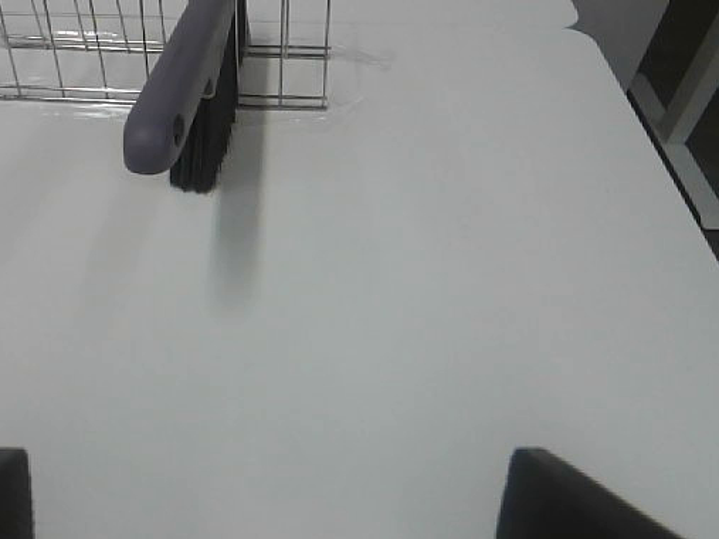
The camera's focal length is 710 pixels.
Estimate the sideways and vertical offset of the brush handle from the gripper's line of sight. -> left: 38 millimetres, up: 58 millimetres
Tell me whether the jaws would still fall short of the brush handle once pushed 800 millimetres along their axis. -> no
